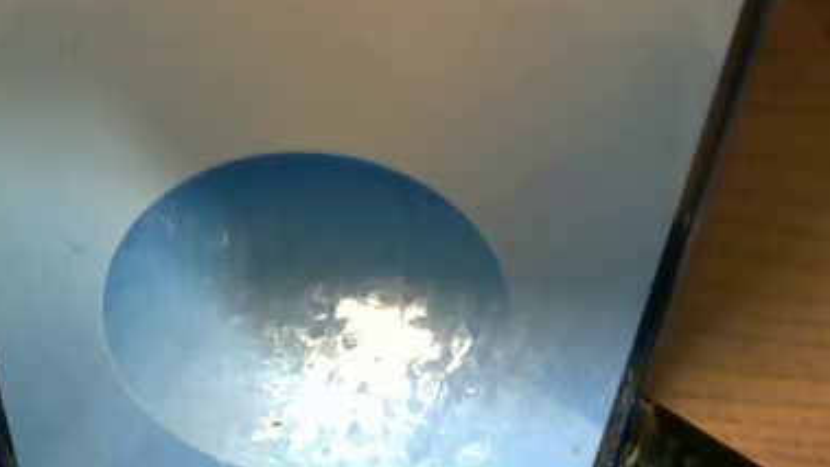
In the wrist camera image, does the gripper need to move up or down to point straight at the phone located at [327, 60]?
up
